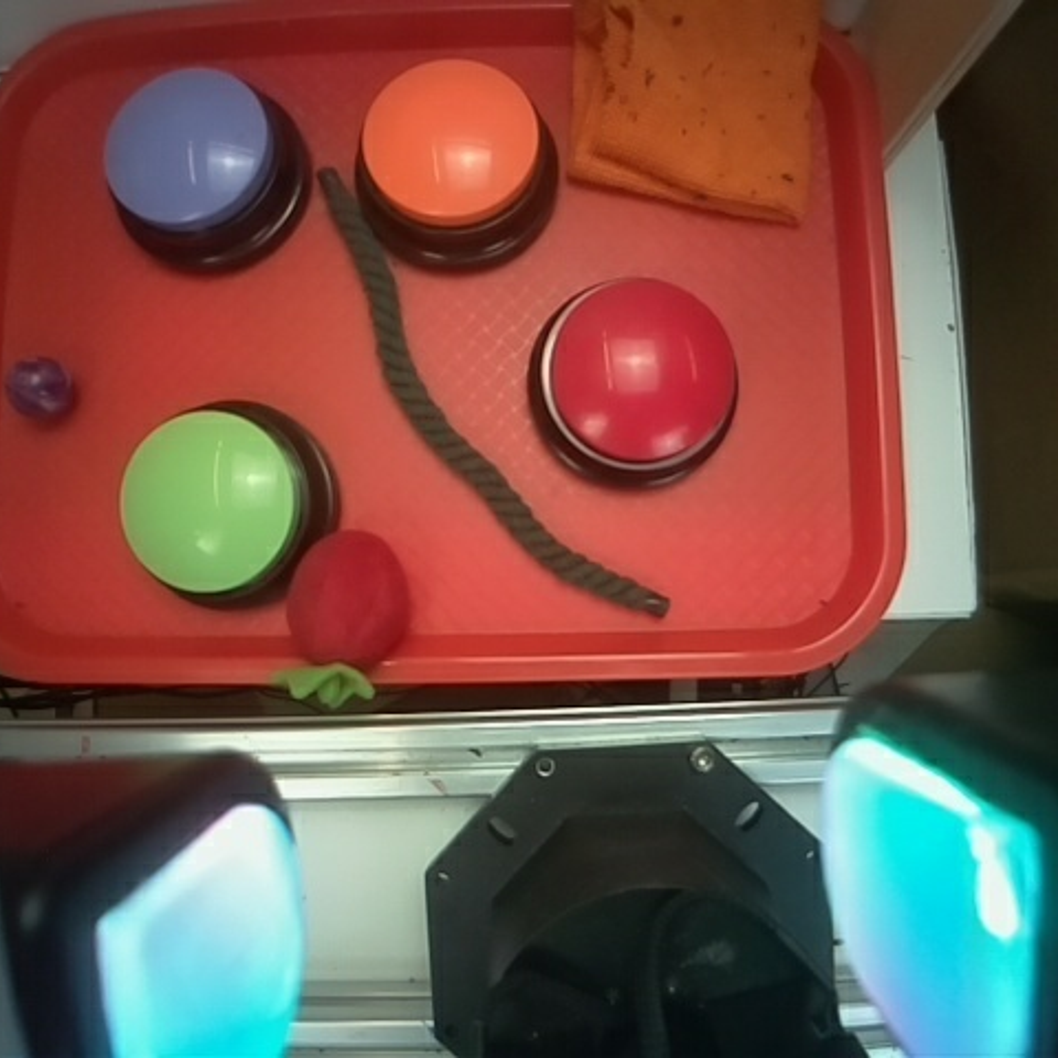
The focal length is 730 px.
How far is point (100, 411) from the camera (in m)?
0.30
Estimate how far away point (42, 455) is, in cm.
30.0
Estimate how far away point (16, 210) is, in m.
0.31
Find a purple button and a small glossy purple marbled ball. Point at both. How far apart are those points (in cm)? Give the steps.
Purple button: at (203, 155), depth ~ 27.6 cm
Small glossy purple marbled ball: at (40, 391), depth ~ 28.4 cm
Offset in the image plane ~ 11.6 cm
Depth offset = 28.4 - 27.6 = 0.8 cm
Total distance = sqrt(offset in the image plane**2 + depth offset**2) = sqrt(11.6**2 + 0.8**2) = 11.6 cm
